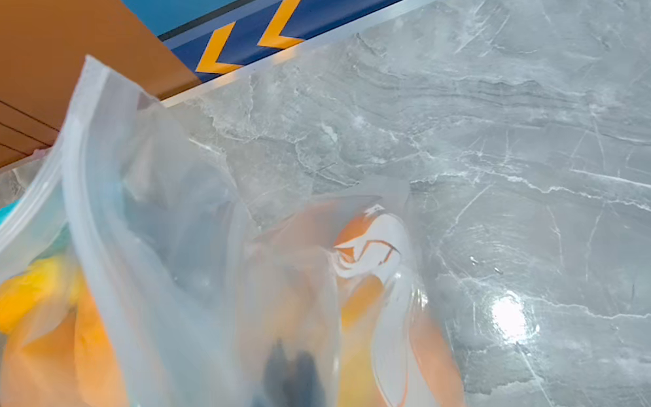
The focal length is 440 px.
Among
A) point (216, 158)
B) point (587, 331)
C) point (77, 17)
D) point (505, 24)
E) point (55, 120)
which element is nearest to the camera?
point (587, 331)

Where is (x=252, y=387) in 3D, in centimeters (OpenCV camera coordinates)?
(-1.7, 3.7, 10.4)

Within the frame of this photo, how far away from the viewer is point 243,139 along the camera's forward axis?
47.1cm

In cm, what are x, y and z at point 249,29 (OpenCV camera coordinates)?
(-8.5, -18.3, 46.4)

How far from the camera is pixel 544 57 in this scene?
0.408m

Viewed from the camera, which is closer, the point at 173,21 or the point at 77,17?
the point at 77,17

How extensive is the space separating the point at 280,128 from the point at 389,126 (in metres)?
0.115

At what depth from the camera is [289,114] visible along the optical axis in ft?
1.518

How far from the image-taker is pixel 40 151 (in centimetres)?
56.0

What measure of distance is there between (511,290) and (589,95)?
0.171 meters

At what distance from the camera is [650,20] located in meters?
0.392

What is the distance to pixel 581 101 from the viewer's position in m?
0.391

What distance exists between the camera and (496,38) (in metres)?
0.423

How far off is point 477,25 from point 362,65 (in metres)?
0.119

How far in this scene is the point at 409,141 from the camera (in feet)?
1.387

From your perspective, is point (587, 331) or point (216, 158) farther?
point (216, 158)

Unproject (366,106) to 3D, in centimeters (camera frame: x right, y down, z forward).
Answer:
(4.0, -9.4, 44.2)

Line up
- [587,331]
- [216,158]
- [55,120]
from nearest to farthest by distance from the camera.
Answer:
[587,331], [216,158], [55,120]

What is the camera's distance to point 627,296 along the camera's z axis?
0.355 meters

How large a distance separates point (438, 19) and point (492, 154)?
0.479ft

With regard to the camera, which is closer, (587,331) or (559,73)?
(587,331)

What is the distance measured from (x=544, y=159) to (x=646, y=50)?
0.127 m

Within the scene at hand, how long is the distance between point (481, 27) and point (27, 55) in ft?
1.522
